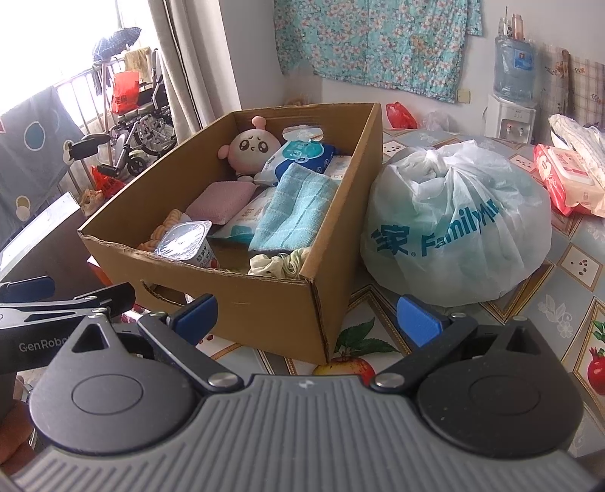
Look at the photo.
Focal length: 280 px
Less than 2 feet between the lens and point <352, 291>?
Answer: yes
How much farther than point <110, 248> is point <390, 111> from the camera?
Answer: roughly 4.3 feet
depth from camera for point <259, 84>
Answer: roughly 5.1 feet
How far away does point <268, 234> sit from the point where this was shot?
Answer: roughly 1.0 feet
